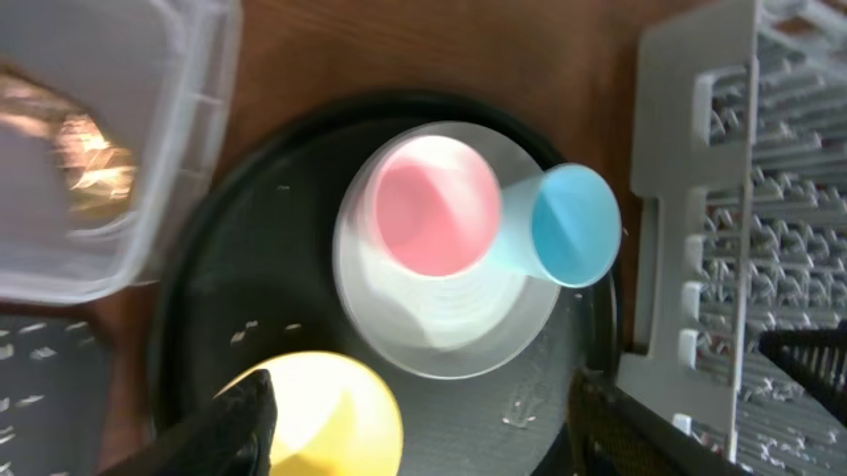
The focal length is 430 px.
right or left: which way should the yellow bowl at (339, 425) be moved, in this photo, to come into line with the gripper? right
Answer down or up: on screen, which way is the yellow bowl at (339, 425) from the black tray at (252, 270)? down
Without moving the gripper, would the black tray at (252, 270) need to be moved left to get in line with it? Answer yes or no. No
